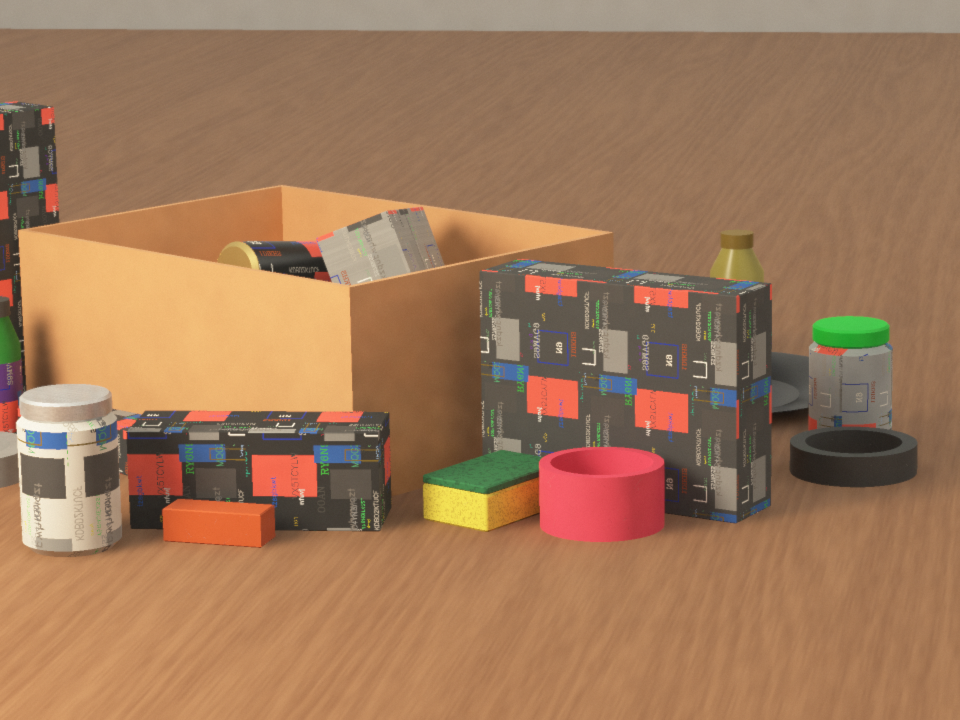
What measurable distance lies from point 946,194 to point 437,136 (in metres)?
0.848

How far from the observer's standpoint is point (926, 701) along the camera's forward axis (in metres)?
1.823

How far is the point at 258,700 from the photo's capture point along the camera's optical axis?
1.846 metres

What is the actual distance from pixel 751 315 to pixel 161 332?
19.65 inches

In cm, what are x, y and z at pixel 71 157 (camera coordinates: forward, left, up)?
(407.8, 55.4, 27.5)

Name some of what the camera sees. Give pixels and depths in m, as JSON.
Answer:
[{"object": "box", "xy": [264, 465], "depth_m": 2.213}]

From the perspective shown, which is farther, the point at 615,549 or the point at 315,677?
the point at 615,549

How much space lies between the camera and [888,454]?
7.604ft

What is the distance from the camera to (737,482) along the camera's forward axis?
221.5cm

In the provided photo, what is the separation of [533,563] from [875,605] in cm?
25.4

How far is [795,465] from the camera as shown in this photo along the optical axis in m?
2.348

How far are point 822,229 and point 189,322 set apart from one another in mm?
1223

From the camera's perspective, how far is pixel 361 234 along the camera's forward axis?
2.427 meters

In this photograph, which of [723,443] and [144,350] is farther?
[144,350]

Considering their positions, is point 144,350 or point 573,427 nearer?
point 573,427

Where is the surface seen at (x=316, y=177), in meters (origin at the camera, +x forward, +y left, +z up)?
(3.870, 0.211, 0.235)

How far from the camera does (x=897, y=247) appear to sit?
331.3 centimetres

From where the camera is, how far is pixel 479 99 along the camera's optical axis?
180.95 inches
